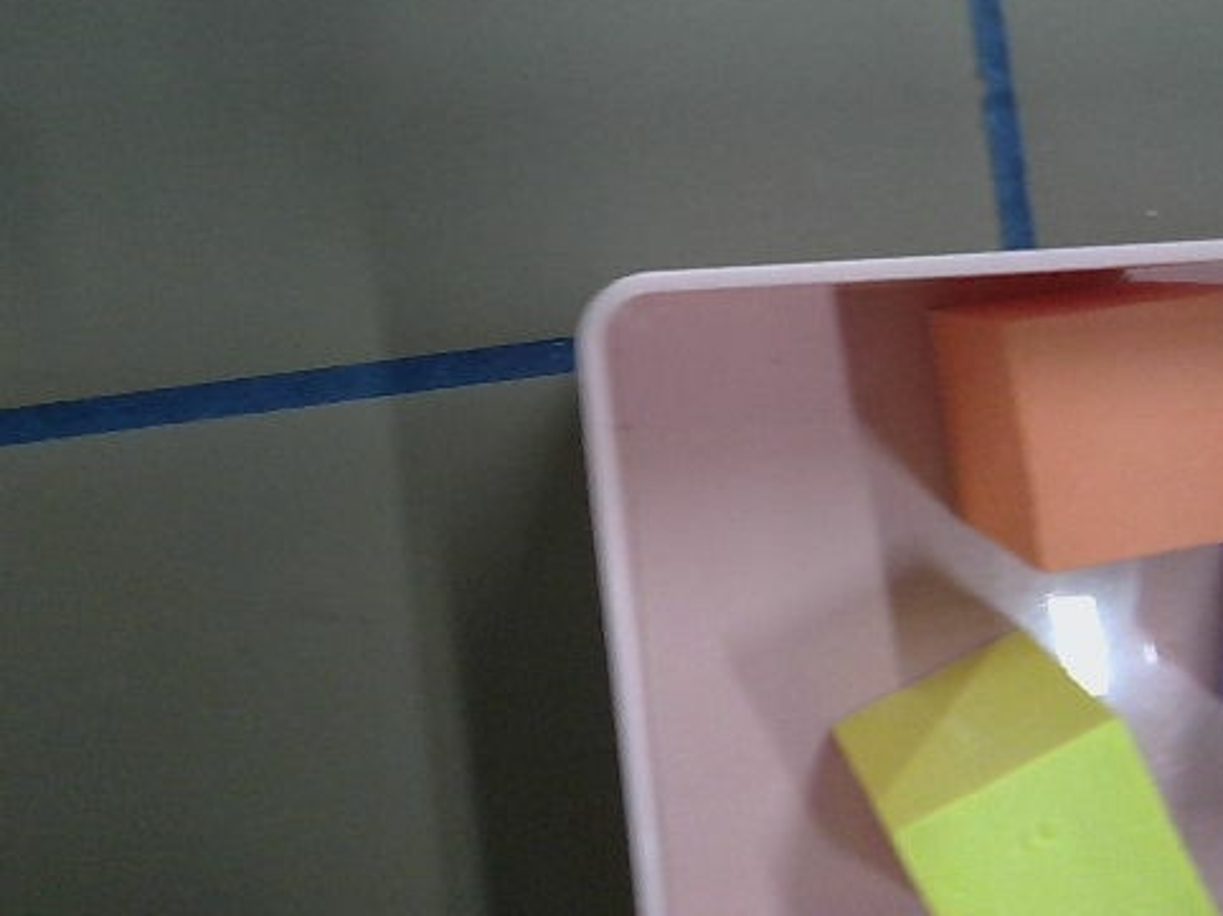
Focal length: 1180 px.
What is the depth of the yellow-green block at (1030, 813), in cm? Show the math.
True size ≈ 6.2 cm
Opposite edges: (910, 874), (1139, 759)
Size in the image = sqrt((1139 - 910)^2 + (874 - 759)^2) = 256 px
Depth = focal length * true size / size in the image = 1180 * 6.2 / 256 = 28.6 cm
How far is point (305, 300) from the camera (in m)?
0.325
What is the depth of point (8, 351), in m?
0.320
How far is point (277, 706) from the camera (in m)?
0.331
